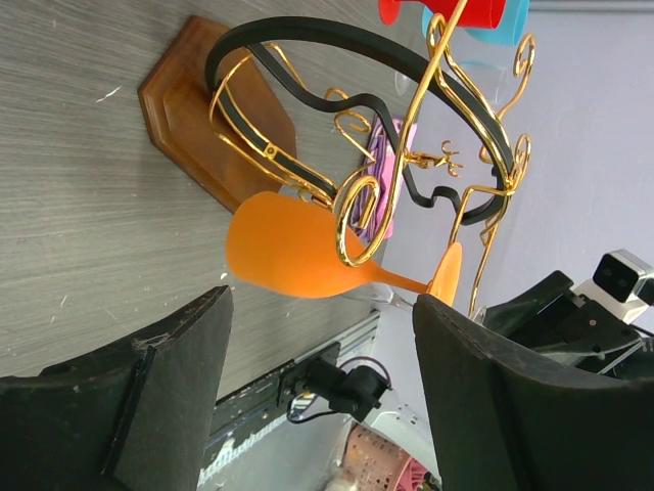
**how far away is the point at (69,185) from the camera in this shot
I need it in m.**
Somewhere near 0.312 metres.

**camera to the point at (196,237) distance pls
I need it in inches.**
17.3 inches from the camera.

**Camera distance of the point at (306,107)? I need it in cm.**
53.0 centimetres, roughly.

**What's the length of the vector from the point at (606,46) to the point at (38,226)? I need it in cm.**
Around 92.1 centimetres, point to point.

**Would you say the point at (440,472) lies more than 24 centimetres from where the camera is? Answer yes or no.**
no

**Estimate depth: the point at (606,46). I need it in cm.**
About 73.0 centimetres from the camera.

